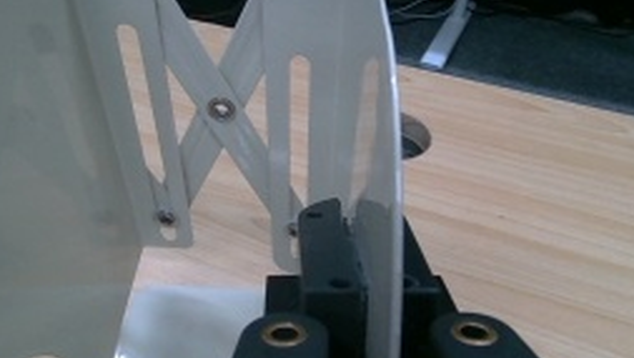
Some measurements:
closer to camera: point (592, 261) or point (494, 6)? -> Point (592, 261).
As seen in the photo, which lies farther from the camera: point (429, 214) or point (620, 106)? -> Point (620, 106).
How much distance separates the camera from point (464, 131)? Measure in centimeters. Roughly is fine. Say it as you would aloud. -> Thirty-five centimetres.
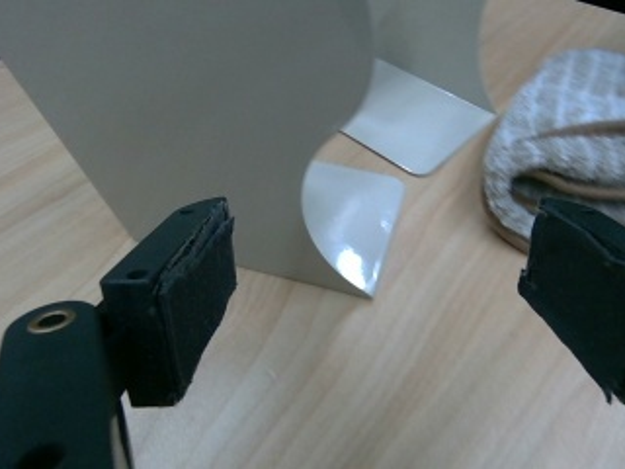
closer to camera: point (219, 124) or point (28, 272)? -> Point (219, 124).
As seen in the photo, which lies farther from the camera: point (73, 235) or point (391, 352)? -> Point (73, 235).
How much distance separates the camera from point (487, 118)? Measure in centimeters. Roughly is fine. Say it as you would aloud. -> Twenty-eight centimetres.
